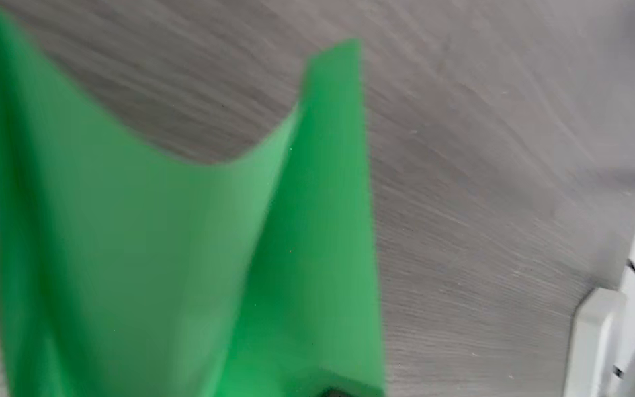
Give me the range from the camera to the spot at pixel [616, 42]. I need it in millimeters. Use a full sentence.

The camera is separated from the spot at pixel [616, 42] by 443 millimeters.

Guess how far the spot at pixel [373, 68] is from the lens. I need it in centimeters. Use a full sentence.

The spot at pixel [373, 68] appears at a camera distance of 20.6 centimeters.

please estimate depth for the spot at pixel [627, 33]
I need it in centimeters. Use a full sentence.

In this image, the depth of the spot at pixel [627, 33] is roughly 46.1 centimeters.

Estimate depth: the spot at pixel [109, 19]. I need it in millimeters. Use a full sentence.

Relative to the camera, the spot at pixel [109, 19] sits at a depth of 117 millimeters.

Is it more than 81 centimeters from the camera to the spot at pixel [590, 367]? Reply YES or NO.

NO

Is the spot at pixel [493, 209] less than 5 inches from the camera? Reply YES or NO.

NO

